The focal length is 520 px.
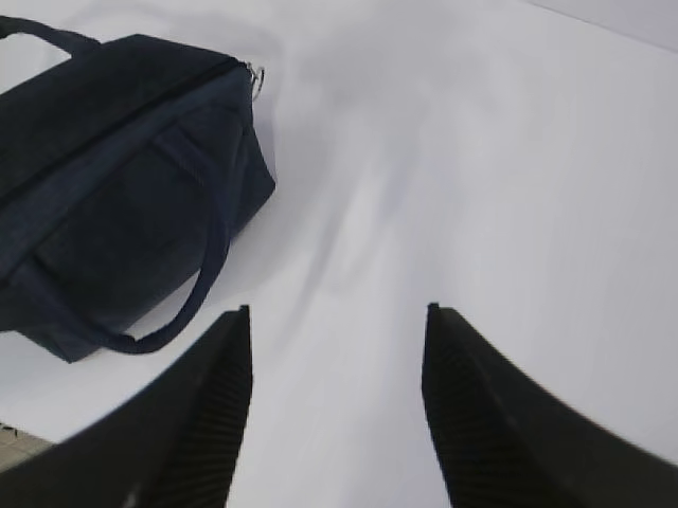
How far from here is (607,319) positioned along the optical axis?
1.566ft

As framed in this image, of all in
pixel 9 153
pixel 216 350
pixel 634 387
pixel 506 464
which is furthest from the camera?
pixel 634 387

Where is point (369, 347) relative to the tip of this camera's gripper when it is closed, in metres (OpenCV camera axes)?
(0.026, 0.074, 0.336)

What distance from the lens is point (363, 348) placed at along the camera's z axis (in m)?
0.457

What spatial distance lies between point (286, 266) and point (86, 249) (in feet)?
0.648

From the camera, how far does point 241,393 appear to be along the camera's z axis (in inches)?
4.31

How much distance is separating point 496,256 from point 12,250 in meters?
0.383

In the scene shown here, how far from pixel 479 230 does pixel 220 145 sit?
0.886 feet

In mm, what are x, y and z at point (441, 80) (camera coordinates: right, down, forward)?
(103, -159, 538)

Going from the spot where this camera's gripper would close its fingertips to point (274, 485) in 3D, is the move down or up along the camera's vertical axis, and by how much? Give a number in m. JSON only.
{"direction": "down", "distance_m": 0.177}

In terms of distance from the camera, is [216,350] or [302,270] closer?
[216,350]

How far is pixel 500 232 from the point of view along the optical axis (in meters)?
0.495

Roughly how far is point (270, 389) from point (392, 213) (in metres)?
0.195

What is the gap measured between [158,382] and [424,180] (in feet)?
1.446

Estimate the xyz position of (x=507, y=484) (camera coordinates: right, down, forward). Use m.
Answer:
(0.023, 0.034, 0.071)

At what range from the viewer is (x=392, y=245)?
1.594ft

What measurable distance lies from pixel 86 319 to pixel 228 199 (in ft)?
0.360

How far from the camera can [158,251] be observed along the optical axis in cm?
34.0

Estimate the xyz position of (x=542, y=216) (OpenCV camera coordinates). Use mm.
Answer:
(194, -18, 503)

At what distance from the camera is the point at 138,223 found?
0.320 meters

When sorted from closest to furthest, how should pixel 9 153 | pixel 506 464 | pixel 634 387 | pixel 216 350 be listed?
pixel 506 464, pixel 216 350, pixel 9 153, pixel 634 387

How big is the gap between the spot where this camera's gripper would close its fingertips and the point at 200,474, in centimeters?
4.5

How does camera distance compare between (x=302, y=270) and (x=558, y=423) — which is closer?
(x=558, y=423)

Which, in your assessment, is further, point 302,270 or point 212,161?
point 302,270

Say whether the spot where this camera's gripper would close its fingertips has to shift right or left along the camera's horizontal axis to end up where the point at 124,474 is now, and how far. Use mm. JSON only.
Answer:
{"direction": "left", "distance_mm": 25}

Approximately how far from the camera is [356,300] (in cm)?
46.9

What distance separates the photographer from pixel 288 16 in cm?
54.7
